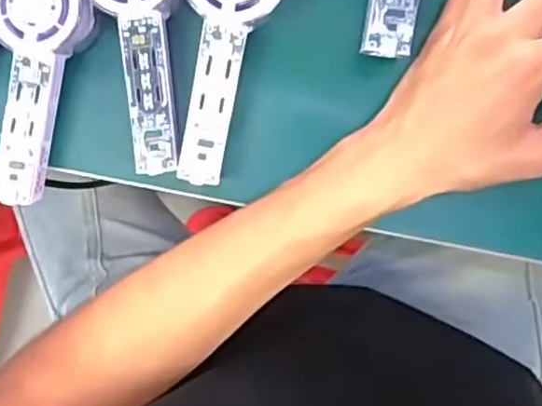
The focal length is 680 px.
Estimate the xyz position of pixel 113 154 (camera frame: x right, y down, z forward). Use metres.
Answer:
(-0.109, -0.034, 0.459)

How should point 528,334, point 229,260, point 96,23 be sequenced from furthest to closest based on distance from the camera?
point 528,334
point 96,23
point 229,260

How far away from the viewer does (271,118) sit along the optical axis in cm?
43.9

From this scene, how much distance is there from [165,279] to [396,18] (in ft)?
0.65

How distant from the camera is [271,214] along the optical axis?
38.6 centimetres

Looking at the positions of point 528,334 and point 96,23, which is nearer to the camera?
point 96,23

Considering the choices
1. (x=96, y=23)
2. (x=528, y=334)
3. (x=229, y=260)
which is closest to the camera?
(x=229, y=260)

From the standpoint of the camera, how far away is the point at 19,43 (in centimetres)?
38.0

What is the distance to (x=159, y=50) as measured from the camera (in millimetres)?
392

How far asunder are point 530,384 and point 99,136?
0.37 metres

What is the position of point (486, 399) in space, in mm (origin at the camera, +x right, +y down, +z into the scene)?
(145, 135, 517)

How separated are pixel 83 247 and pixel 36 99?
23.3 cm

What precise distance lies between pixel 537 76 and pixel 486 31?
0.04 meters

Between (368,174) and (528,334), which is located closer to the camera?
(368,174)

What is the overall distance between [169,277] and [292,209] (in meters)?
0.08

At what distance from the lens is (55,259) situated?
60.6cm

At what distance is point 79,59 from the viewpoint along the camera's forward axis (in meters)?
0.43

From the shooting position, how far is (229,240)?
38.2cm

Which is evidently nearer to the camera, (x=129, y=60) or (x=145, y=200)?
(x=129, y=60)

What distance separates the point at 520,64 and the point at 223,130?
157 mm

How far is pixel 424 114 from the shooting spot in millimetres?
384

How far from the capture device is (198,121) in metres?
0.39

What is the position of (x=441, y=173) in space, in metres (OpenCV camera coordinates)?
(0.088, -0.017, 0.383)
